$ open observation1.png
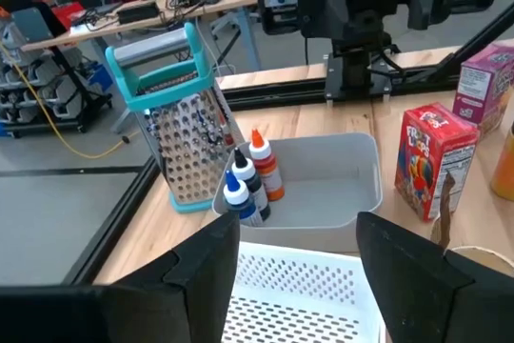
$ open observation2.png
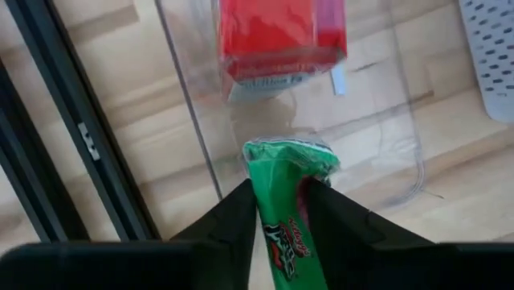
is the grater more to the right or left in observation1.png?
left
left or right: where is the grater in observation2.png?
right
